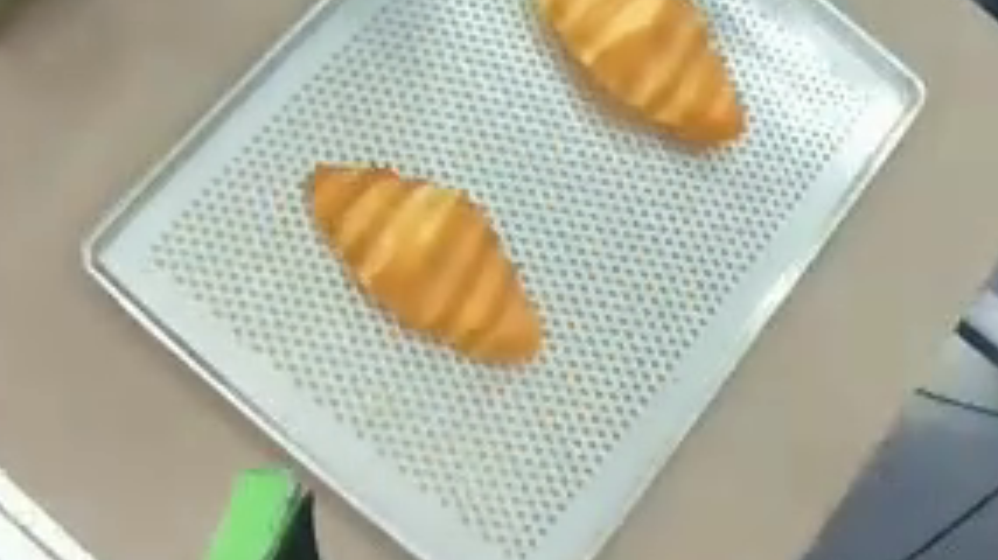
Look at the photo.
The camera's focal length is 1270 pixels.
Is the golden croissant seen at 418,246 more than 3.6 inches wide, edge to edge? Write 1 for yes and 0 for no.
0
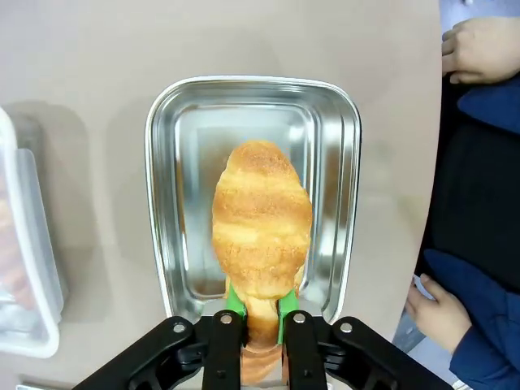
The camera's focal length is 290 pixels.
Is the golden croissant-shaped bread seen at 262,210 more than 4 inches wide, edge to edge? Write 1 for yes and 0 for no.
0
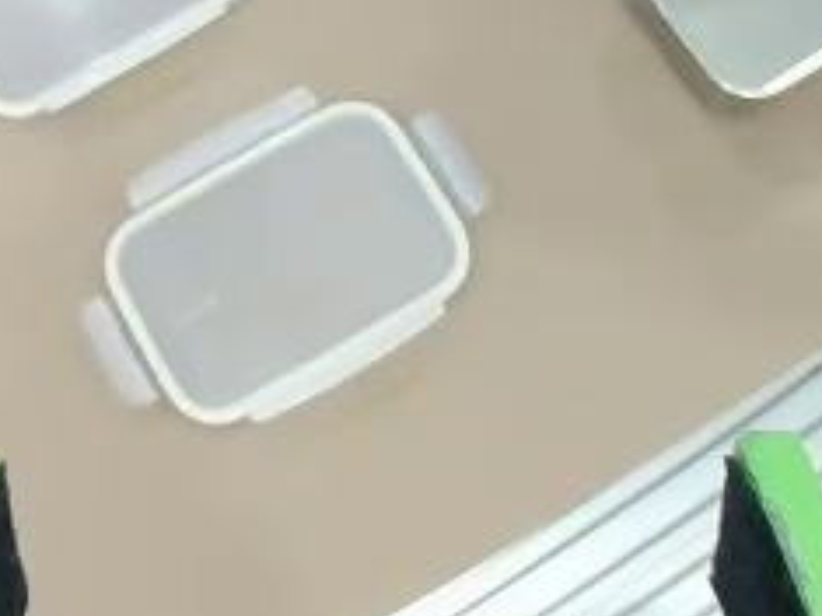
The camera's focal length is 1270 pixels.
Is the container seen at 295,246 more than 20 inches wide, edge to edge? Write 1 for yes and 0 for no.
0
